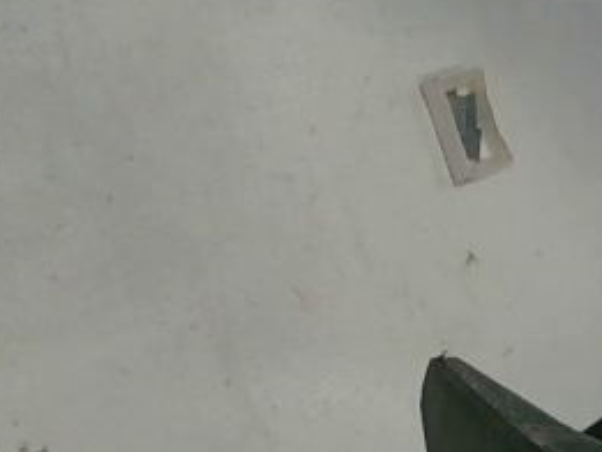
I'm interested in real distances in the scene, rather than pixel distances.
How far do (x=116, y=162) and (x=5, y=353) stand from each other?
0.291 feet

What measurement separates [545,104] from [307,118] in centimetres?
15.4

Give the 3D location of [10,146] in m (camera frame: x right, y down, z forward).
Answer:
(-0.111, -0.030, 0.340)

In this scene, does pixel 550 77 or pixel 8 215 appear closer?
pixel 8 215

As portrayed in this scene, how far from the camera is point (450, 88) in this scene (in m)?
0.465

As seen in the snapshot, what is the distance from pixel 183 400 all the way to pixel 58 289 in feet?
0.220

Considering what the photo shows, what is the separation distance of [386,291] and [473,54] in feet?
0.460

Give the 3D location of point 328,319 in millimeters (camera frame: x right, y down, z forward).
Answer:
(12, 41, 402)

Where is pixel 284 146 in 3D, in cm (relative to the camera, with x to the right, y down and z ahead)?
(-0.8, -3.5, 40.7)

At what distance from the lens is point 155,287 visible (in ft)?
1.184

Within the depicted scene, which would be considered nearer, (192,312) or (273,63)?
(192,312)

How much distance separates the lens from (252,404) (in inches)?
14.76

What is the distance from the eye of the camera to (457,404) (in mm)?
128

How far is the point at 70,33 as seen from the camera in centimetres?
36.1

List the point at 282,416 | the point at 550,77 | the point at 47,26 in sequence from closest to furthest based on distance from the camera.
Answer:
the point at 47,26, the point at 282,416, the point at 550,77

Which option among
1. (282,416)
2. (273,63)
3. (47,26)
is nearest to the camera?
(47,26)

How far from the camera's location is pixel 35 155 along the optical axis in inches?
13.55

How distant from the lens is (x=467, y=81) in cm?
47.2

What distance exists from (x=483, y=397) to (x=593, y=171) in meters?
0.419

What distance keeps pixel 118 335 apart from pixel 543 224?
0.243m

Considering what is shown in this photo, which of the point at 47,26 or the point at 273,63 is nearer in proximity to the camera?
the point at 47,26

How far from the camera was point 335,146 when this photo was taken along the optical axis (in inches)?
16.60

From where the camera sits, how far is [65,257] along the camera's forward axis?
0.344 meters
